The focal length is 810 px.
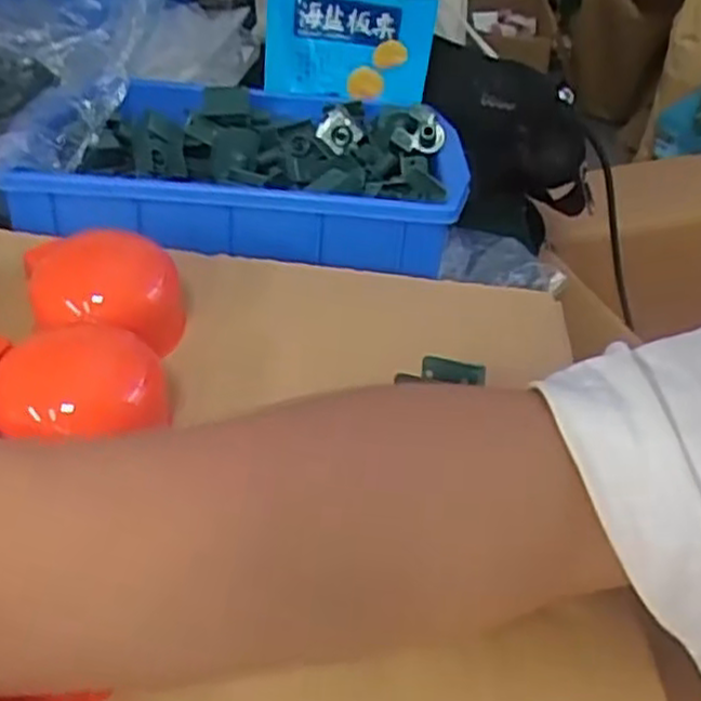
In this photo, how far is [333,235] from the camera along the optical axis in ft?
1.367

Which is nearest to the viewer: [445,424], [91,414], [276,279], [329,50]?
[445,424]

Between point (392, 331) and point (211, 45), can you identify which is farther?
point (211, 45)

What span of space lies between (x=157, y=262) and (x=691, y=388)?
0.224m

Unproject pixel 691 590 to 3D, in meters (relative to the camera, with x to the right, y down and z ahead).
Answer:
(0.091, 0.064, 0.217)

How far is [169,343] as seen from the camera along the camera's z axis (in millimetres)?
343

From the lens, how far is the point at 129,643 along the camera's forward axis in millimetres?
141

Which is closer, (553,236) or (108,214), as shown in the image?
(108,214)

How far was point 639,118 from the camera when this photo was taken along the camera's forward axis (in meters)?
2.390

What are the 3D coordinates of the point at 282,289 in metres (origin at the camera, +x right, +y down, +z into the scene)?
(-0.033, -0.030, 0.401)

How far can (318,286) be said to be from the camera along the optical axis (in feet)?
1.309

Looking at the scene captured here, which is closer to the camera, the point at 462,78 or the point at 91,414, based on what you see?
the point at 91,414

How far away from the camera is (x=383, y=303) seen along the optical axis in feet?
1.327

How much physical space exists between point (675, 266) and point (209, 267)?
54.0cm

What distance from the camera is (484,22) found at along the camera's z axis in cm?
214.3

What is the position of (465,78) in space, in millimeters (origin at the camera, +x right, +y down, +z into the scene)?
(83, -196, 577)

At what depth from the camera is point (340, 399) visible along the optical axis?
0.669 ft

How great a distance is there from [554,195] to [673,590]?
0.464 metres

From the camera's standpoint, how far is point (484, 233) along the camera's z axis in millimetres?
502

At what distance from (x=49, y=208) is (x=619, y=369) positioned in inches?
11.94

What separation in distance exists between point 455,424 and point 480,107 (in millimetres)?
438

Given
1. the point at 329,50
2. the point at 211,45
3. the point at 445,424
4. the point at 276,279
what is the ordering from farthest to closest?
1. the point at 211,45
2. the point at 329,50
3. the point at 276,279
4. the point at 445,424

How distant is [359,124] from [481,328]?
0.570ft
